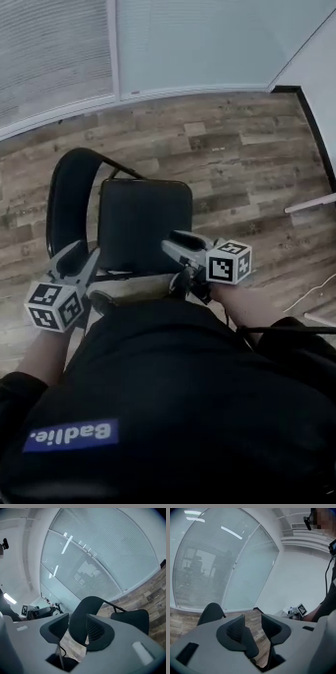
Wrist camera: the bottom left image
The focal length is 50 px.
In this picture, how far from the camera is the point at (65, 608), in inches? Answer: about 107.9 in
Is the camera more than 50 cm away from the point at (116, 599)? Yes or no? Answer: yes
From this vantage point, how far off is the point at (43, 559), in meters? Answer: about 1.165 m
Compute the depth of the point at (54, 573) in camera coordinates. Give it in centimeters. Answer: about 140.2 cm
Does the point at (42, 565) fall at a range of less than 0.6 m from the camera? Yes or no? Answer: no
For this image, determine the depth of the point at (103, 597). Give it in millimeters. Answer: about 1386 mm
